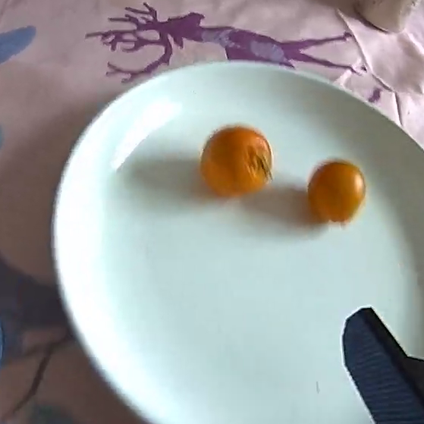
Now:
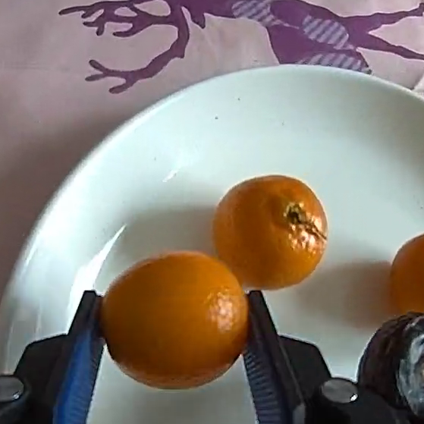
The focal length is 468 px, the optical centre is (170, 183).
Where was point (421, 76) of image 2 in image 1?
[338, 77]
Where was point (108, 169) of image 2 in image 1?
[124, 110]
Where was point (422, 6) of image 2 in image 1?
[346, 34]
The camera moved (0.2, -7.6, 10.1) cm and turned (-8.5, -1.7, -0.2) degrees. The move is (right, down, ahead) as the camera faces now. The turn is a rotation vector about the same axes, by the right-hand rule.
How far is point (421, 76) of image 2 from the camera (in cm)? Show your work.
Match in image 1: (338, 77)
Lens distortion: too large to triangulate
Depth ~ 24.2 cm
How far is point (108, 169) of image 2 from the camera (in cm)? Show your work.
Match in image 1: (124, 110)
Lens distortion: small
Corrected for the turn = (124, 110) rotated by (8.5, 1.7, 0.2) degrees = (137, 37)
Disparity in y = 37 - 169 = -132 px
Pixels from centre = 37 - 183 = -146 px
Depth = (focal length * move down - pixels from centre * move ahead) / disparity = (468 * (-7.6) - (-146) * 10.1) / (-132) = (-3556.8 - (-1474.6)) / (-132) = -2082.2 / (-132) = 15.8 cm
